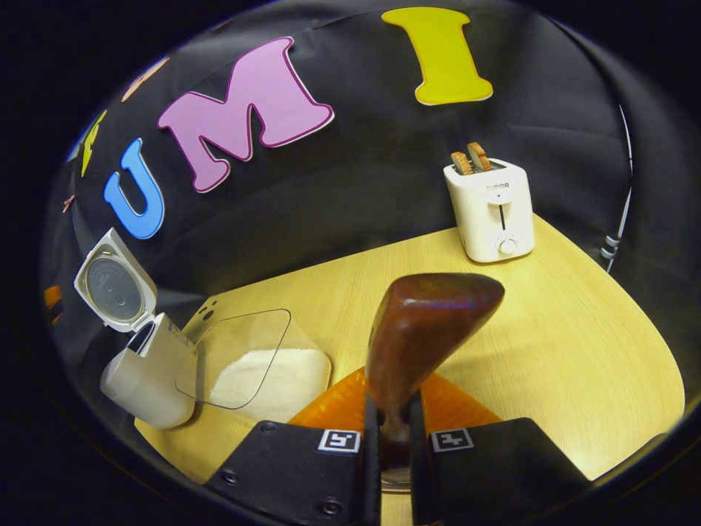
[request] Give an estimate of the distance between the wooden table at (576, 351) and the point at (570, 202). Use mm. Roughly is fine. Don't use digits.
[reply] Four hundred nine millimetres.
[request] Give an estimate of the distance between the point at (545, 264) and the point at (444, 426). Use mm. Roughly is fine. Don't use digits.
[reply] Three hundred forty-seven millimetres.
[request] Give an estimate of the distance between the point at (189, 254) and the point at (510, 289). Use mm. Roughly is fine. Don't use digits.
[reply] Eight hundred thirteen millimetres.
